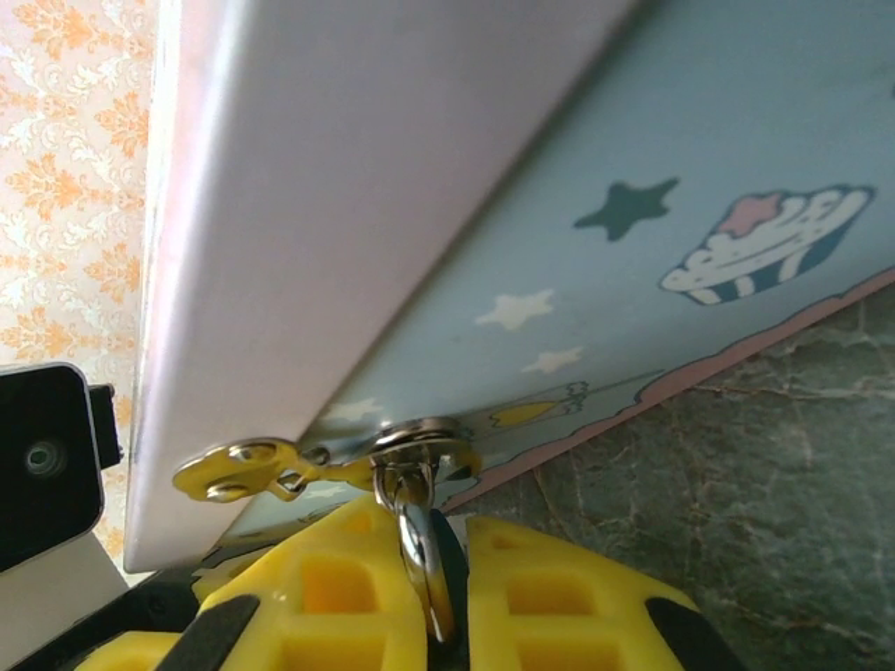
From fingertips to the gold hasp located at 238,469, what's the distance? Reply in plain English.
The distance separating the gold hasp located at 238,469 from the fingertips is 4.0 centimetres.
Self-check: in my camera frame, up or down to aim at the round silvery fitting located at 420,445? Reply in plain English.
For the jaws to point directly at the round silvery fitting located at 420,445, the camera frame direction is up.
The gripper needs to line up with the round silvery fitting located at 420,445; what side-to-side move does that take? Reply in plain English.
Lining my fingers up with the round silvery fitting located at 420,445 takes a sideways move of 0.5 centimetres left.
